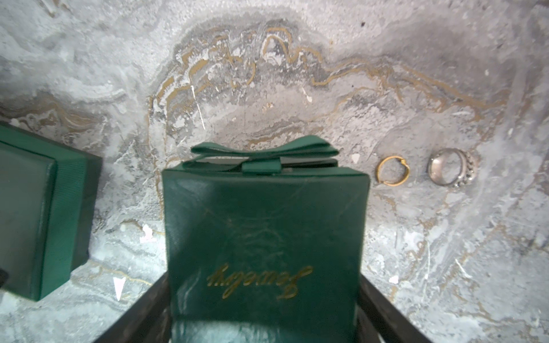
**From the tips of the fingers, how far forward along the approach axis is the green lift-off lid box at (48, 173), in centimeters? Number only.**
2.8

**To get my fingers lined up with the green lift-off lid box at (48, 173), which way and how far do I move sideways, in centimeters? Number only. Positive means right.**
-11.7

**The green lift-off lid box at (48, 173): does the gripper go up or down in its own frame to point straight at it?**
up

